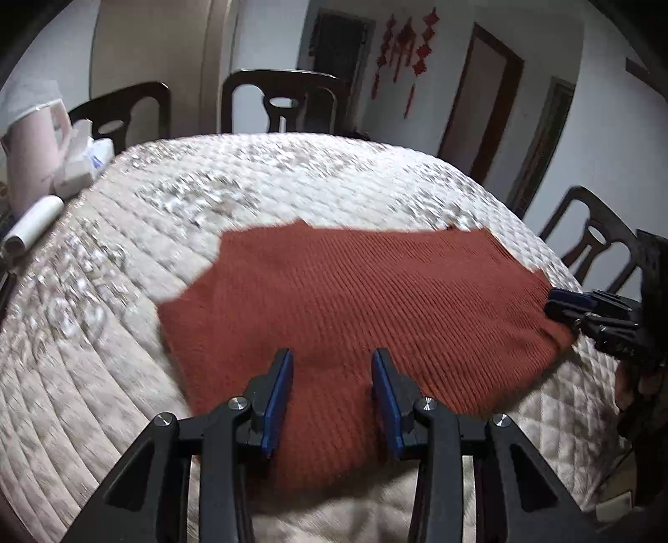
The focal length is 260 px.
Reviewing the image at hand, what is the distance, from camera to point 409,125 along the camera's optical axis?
2.213 metres

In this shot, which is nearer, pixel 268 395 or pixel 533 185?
pixel 268 395

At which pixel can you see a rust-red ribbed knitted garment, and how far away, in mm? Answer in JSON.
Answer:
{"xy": [368, 301], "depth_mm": 167}

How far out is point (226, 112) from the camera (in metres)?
0.584

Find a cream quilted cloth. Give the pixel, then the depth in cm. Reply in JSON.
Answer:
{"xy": [292, 176], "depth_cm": 34.5}

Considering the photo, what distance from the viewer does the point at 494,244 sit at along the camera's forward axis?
280mm

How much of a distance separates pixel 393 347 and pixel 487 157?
3.237 meters

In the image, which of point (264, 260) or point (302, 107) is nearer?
point (264, 260)

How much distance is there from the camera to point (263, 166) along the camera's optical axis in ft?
1.185

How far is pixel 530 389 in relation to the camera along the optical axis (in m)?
0.154

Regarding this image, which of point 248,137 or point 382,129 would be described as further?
point 382,129

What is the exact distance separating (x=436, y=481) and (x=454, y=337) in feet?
0.402

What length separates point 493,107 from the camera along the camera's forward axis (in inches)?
77.51

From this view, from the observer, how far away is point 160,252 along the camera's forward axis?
0.197 metres

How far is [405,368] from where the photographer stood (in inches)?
5.32

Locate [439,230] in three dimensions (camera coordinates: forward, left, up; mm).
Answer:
(290, -133, 69)

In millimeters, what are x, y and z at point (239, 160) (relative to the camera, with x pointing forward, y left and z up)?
(370, 150, 209)

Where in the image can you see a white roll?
(31, 224)

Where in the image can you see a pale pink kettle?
(31,155)

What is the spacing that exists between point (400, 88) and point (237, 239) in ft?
9.867

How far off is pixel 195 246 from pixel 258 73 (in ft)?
2.266
